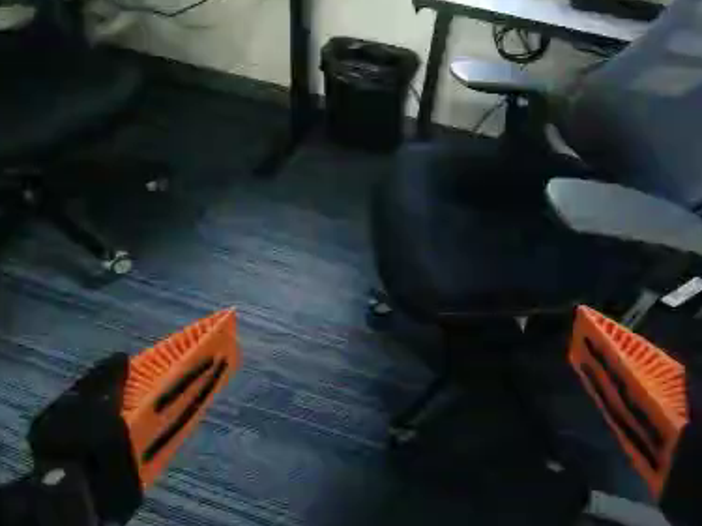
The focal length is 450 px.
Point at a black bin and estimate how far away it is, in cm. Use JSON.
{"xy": [367, 75], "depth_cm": 166.7}
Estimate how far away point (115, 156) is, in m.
1.64
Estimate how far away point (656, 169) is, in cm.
71.9
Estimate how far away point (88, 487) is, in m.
0.10
